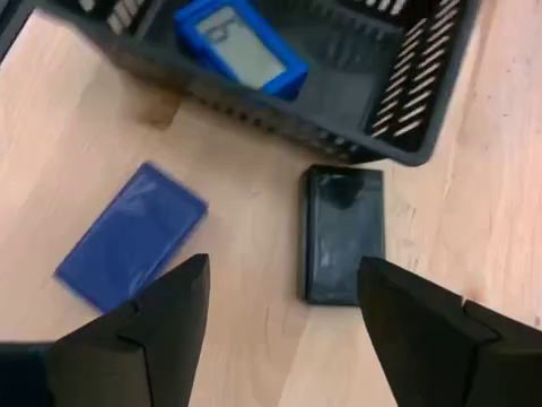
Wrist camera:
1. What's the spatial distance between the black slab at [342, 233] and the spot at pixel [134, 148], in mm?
105 mm
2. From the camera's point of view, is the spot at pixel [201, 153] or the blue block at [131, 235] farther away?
the spot at pixel [201, 153]
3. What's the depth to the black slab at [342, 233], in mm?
163 mm
